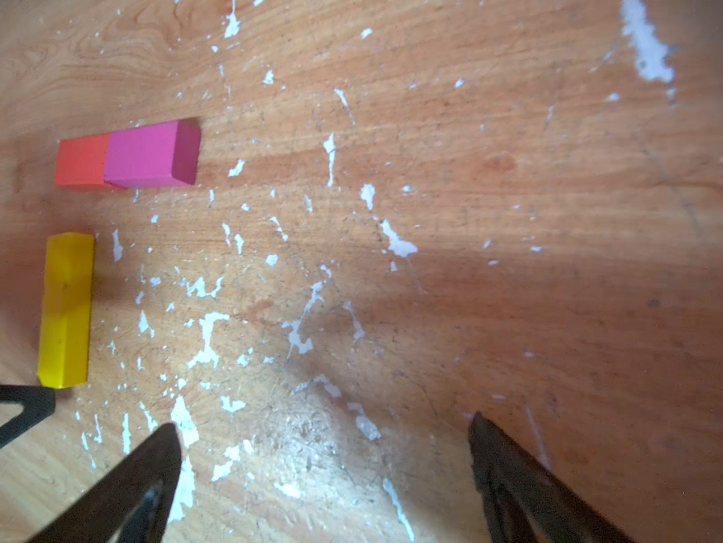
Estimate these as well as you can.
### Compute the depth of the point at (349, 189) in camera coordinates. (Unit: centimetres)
roughly 13.0cm

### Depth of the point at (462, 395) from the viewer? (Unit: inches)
roughly 4.3in

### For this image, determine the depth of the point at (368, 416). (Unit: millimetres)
roughly 119mm

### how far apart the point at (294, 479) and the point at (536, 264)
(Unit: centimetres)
roughly 12.0cm

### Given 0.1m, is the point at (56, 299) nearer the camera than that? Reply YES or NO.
NO

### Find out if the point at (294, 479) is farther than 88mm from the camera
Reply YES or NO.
YES

